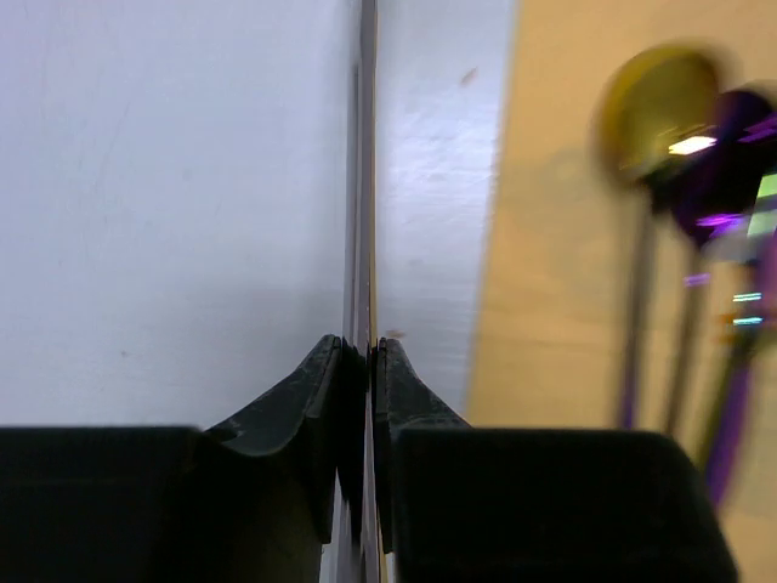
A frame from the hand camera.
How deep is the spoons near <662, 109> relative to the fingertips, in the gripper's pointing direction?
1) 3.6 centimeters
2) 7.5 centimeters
2) 7.5 centimeters
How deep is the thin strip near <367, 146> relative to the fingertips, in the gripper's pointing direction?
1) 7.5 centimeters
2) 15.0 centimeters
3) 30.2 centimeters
1) 7.5 centimeters
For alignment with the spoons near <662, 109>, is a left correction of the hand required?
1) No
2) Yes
1) No
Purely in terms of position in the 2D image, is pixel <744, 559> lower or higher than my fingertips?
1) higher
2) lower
2) lower
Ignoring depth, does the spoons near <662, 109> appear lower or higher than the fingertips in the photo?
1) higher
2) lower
1) higher
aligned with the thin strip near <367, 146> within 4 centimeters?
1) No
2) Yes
2) Yes
